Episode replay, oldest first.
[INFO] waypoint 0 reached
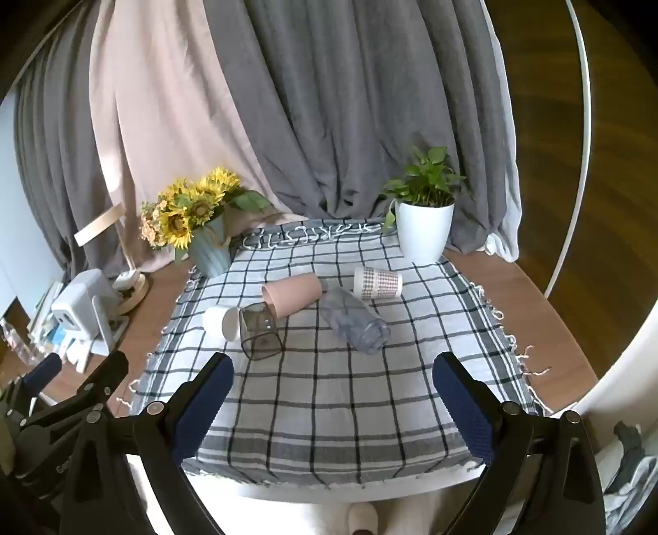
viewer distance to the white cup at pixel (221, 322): 41.9 cm
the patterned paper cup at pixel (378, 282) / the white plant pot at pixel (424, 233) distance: 16.9 cm
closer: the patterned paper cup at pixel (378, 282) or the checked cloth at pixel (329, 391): The checked cloth
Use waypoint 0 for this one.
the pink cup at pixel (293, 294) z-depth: 47.1 cm
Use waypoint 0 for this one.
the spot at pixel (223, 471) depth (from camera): 27.6 cm
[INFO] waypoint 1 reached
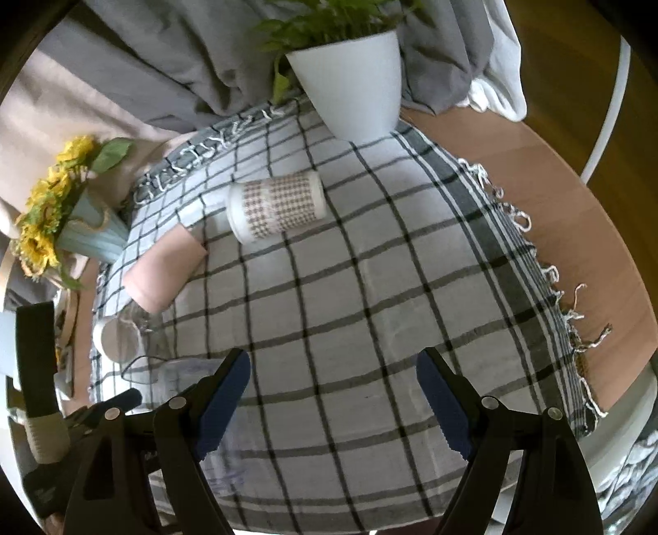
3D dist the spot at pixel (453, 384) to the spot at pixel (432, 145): 29.4 cm
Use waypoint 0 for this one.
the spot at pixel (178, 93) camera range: 43.7 cm
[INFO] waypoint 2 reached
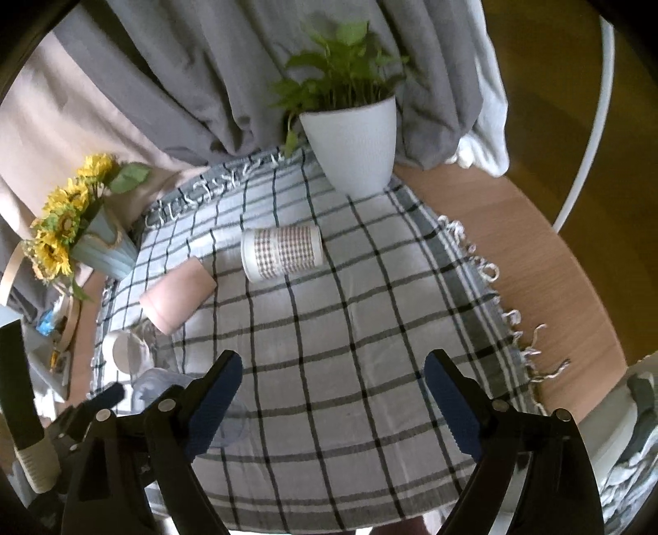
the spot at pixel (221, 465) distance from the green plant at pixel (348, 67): 47.4 cm
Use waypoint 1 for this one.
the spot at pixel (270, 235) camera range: 28.6 cm
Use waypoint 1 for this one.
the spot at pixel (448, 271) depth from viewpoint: 21.1 cm
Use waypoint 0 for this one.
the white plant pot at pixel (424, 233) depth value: 53.1 cm
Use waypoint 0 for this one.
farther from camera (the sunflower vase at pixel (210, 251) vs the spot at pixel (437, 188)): The sunflower vase at pixel (210, 251)
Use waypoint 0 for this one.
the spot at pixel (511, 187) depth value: 49.7 cm
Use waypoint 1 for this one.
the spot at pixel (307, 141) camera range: 34.6 cm
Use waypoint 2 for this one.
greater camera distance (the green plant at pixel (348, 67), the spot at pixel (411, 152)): The spot at pixel (411, 152)
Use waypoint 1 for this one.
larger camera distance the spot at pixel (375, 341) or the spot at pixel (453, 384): The spot at pixel (375, 341)
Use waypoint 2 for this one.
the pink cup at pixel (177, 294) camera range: 29.4 cm
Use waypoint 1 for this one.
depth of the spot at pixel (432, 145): 26.8 cm
